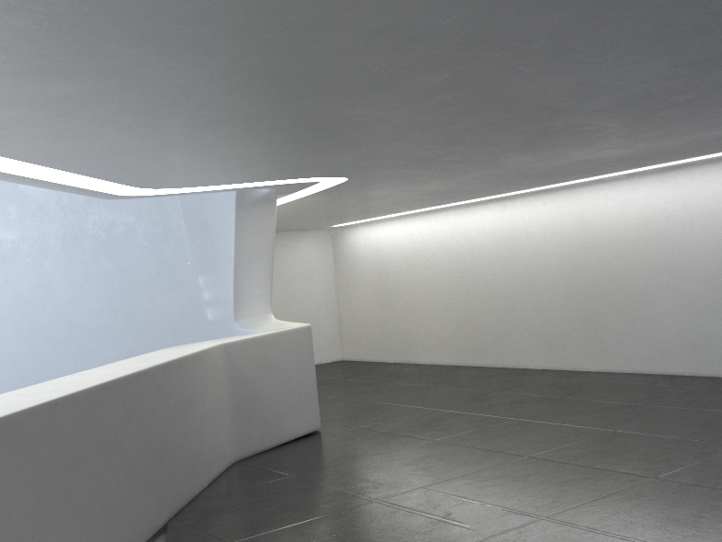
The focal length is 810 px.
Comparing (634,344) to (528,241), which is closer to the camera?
(634,344)

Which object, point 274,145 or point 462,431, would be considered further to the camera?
point 462,431

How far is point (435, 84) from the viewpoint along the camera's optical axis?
6649 millimetres

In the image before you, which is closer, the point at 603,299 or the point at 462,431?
the point at 462,431

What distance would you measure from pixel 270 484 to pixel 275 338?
2879 mm

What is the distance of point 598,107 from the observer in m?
8.45

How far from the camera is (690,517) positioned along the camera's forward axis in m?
7.34

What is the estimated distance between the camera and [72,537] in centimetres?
652

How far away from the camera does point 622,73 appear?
707cm

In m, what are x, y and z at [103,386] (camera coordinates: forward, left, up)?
(7.37, 2.36, -1.06)

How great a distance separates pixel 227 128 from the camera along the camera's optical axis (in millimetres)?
7120

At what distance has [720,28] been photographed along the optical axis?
597 cm

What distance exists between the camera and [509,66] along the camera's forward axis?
6372 millimetres

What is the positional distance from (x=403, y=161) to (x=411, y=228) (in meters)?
10.2

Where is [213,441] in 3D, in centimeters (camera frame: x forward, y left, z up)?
(1041, 190, -220)

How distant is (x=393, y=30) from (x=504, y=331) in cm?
1441

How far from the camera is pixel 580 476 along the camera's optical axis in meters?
9.01

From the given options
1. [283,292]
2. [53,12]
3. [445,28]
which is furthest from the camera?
[283,292]

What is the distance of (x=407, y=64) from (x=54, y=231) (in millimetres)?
14862

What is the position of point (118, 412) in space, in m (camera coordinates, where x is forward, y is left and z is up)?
(7.65, 2.30, -1.35)

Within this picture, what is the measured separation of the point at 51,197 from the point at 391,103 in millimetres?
13762

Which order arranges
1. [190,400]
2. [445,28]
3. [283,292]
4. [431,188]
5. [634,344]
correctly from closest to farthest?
[445,28] < [190,400] < [431,188] < [634,344] < [283,292]

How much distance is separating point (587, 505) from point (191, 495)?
4.43m
